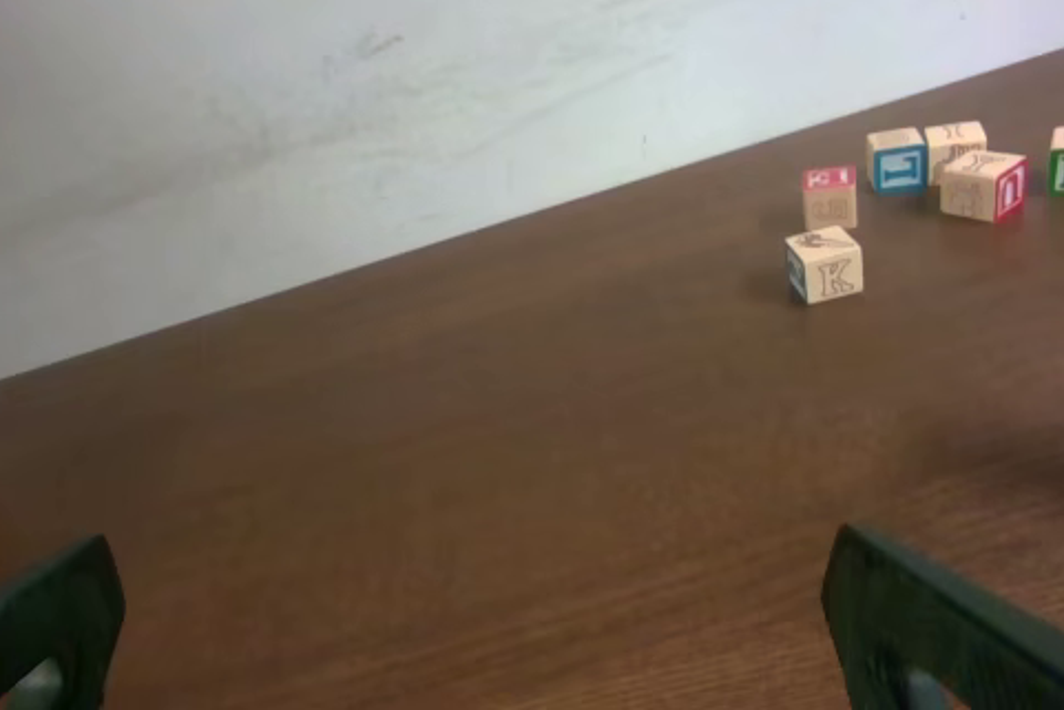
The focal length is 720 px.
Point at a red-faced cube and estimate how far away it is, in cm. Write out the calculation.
Location: (985, 178)
Edge pixels: (980, 219), (986, 151)
Size in the image = sqrt((986 - 980)**2 + (219 - 151)**2) = 68 px
Real size ~ 4.0 cm
Distance from the camera = focal length * real size / size in the image = 720 * 4.0 / 68 = 42.4 cm
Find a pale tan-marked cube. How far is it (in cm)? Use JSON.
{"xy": [954, 138], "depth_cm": 45.0}
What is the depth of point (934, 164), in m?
0.456
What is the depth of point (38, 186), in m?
0.588
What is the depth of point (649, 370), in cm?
39.6
